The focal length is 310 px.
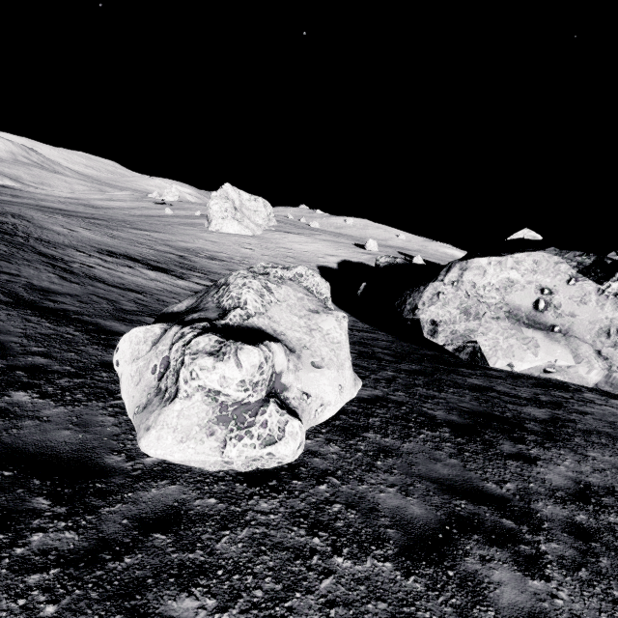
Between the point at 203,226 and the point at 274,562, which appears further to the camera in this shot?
the point at 203,226

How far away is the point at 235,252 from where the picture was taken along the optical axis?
35.8 metres

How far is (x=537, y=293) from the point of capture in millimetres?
12445

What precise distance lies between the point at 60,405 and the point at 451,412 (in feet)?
27.4

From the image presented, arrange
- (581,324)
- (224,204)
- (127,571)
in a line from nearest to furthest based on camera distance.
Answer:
(127,571) → (581,324) → (224,204)

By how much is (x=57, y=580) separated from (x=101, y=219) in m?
44.5

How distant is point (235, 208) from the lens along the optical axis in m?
51.2

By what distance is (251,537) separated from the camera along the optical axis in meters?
3.29

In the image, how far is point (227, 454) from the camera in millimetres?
3740

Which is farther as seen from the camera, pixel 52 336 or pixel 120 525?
pixel 52 336

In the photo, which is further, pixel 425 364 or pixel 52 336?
pixel 425 364

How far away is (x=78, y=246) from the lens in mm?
20016

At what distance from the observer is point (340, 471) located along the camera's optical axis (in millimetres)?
4730

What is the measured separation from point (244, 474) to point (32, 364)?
14.6 feet

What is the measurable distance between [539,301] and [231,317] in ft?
41.7

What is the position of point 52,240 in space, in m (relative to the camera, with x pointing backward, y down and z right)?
(-19.31, -4.25, -16.02)

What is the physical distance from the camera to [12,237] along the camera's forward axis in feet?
55.8

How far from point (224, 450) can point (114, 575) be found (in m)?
1.40

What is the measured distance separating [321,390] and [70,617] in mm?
3640

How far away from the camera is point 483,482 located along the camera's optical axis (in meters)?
5.32

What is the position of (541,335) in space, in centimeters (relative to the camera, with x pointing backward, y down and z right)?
(-1208, 104, 908)

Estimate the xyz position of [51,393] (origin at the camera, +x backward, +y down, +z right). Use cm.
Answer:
(-487, 133, -405)

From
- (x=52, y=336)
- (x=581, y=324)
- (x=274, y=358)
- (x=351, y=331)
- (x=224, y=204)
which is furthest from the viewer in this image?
(x=224, y=204)
